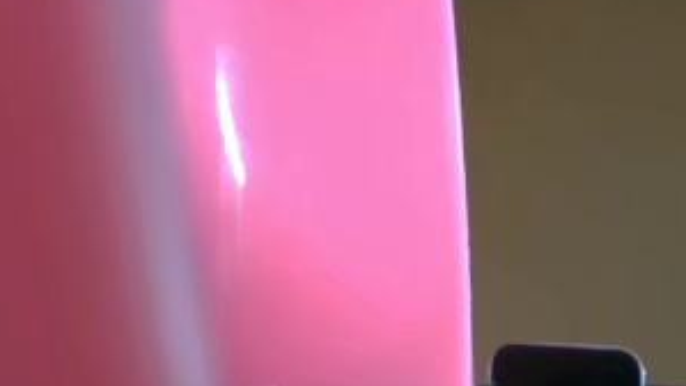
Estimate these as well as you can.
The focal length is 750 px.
The estimated depth of point (395,180) from the camera is 3.1 inches.
Relative to the camera, point (168,5) sits at a depth of 2.6 inches.
Relative to the camera, point (287,70) sits at a depth of 2.9 inches.
Point (317,17) is at a depth of 2.9 inches.
Along the camera's viewing axis, point (416,35) is 3.0 inches out.
The distance between the camera and point (652,12) comes out to 28.2 inches.
The estimated distance from point (168,5) to point (489,56) is 29.8 inches.
Between point (416,35) and point (395,180), the distance is 0.6 inches.
